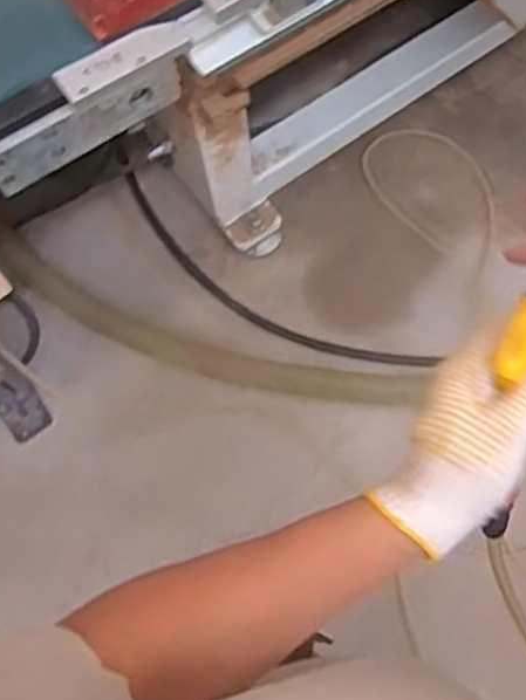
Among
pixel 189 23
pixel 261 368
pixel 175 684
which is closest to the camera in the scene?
pixel 175 684

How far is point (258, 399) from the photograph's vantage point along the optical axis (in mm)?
1585

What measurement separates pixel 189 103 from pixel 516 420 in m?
0.963

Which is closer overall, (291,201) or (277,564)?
(277,564)

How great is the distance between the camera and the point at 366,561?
18.35 inches

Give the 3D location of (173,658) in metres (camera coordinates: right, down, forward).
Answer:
(-0.046, 0.167, 0.449)

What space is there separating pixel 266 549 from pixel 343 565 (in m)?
0.047

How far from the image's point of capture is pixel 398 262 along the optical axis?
160.2cm

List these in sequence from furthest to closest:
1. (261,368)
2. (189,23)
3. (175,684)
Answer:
(261,368)
(189,23)
(175,684)

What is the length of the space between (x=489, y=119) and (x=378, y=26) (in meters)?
0.367

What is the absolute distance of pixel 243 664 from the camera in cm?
45.5

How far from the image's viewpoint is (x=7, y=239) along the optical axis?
1677mm

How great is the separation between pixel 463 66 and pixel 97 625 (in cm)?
161.0

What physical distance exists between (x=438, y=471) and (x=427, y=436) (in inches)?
0.87

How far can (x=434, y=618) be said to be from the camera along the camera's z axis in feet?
4.939

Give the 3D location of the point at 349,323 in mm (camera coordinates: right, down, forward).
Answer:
(192, -62, 1619)

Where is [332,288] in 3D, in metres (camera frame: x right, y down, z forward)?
(0.156, -0.140, 1.637)

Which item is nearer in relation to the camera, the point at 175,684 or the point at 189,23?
the point at 175,684

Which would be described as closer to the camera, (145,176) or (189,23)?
(189,23)

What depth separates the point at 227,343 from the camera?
5.277 ft

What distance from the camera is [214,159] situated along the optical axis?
1388 mm

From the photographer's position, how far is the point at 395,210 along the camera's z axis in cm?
163.4

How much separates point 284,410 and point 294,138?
590 mm
